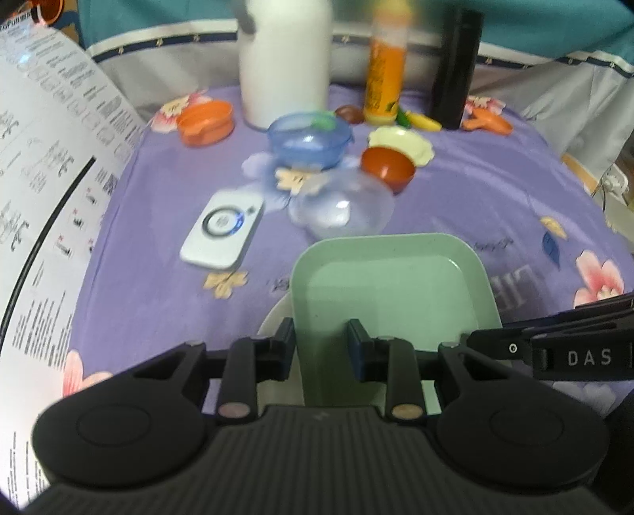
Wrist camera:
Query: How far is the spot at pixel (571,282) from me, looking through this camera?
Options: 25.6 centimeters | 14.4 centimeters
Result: 25.6 centimeters
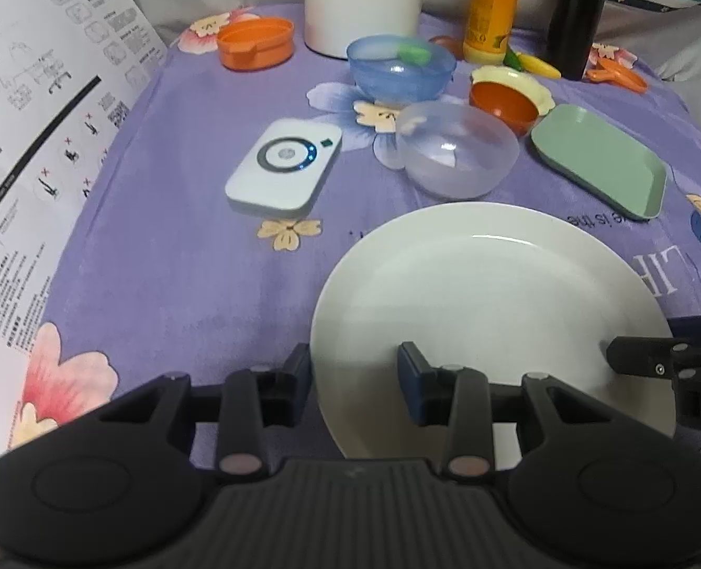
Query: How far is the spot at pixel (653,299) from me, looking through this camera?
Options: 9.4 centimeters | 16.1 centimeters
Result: 16.1 centimeters
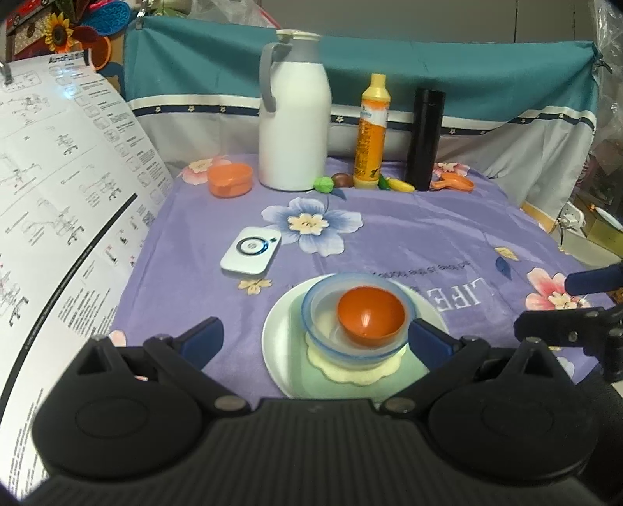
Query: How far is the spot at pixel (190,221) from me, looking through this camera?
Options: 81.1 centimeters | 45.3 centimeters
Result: 45.3 centimeters
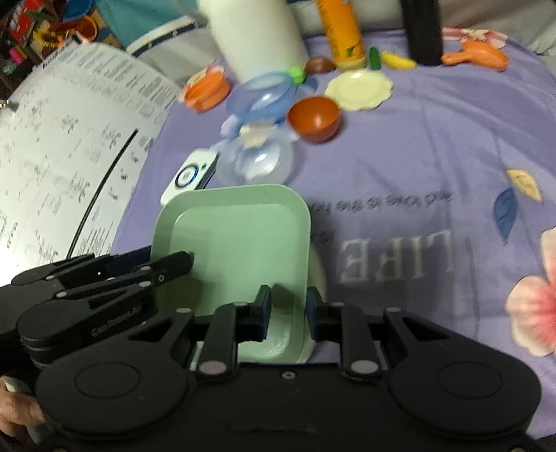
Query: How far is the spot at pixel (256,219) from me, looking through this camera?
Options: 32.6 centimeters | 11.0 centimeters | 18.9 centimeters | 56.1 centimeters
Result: 18.9 centimeters
